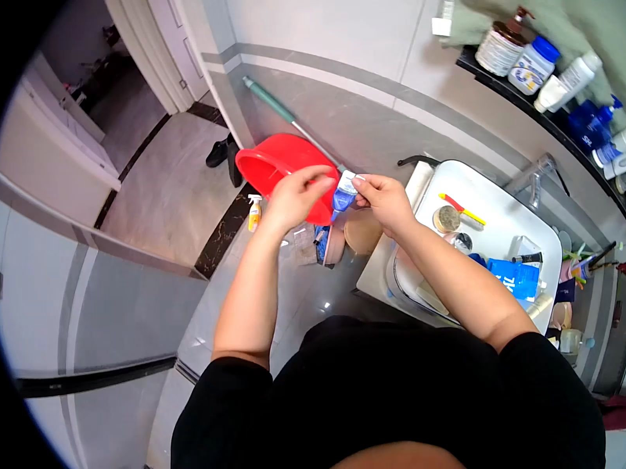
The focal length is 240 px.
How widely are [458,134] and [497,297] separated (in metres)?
0.495

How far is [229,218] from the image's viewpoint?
149.5 cm

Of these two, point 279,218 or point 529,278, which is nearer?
point 279,218

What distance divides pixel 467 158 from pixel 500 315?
55.7 cm

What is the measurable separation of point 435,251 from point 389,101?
485 mm

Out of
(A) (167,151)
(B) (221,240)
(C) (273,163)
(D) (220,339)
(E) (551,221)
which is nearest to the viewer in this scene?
(D) (220,339)

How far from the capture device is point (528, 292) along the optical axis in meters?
0.410

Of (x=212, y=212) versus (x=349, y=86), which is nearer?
(x=349, y=86)

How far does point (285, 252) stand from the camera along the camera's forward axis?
1.391 metres

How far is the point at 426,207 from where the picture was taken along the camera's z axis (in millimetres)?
587

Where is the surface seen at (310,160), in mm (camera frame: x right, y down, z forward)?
(-17, -354, 1129)

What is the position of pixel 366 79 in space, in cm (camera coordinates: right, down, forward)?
(13.0, -42.9, 55.6)

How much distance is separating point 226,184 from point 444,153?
135.3cm

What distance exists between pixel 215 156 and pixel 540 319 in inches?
74.46

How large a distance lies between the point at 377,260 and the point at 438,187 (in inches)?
10.14

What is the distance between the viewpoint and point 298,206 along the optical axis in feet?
1.102

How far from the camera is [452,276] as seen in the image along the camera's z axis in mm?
281

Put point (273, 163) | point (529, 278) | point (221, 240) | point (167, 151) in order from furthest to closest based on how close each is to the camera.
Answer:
point (167, 151), point (221, 240), point (273, 163), point (529, 278)

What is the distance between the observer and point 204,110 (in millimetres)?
1879

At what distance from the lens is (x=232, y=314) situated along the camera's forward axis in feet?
1.038

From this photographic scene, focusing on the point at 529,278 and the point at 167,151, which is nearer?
the point at 529,278

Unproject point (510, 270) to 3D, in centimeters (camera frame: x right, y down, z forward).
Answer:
(51.9, 9.9, 48.0)

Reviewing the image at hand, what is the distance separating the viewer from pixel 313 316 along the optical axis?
135.1 cm
